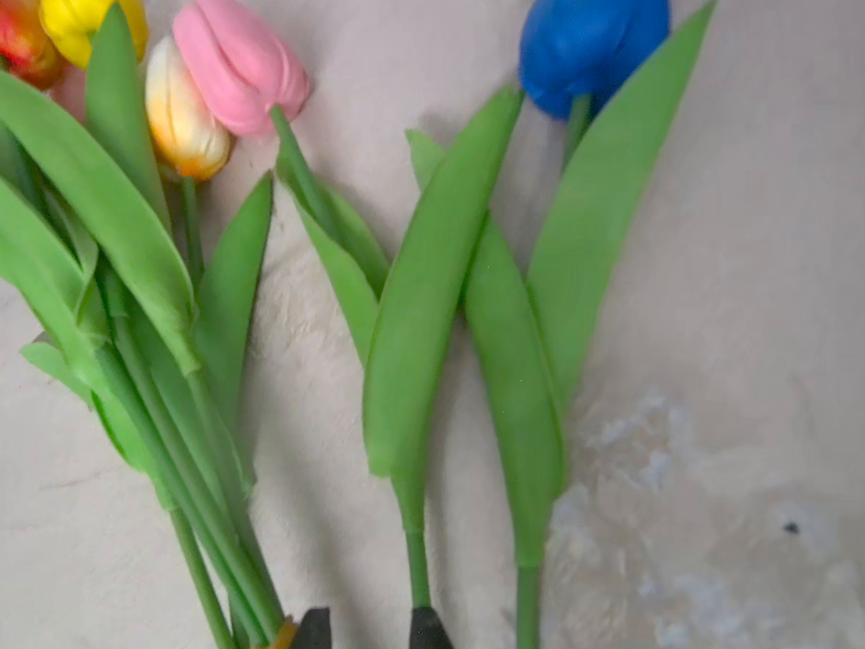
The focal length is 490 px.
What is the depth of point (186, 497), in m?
0.137
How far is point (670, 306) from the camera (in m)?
0.119
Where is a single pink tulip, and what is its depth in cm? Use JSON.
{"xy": [240, 59], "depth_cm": 15.4}
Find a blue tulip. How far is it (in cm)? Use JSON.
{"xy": [595, 21], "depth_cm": 10.8}
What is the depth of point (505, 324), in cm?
11.7
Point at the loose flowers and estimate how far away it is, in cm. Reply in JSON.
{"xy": [136, 276], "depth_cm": 13.9}
